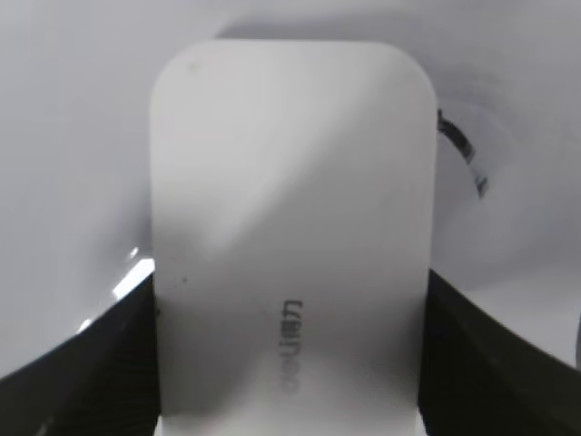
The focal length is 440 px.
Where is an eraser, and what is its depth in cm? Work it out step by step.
Pixel: (290, 182)
Opposite edges: (152, 237), (430, 237)
Size in the image = 430 - 152 = 278 px
Physical size ≈ 6.1 cm
Depth = focal length × physical size / size in the image = 440 × 6.1 / 278 = 9.7 cm
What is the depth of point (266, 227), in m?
0.096
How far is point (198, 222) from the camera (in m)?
0.096
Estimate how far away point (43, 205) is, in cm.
13.9
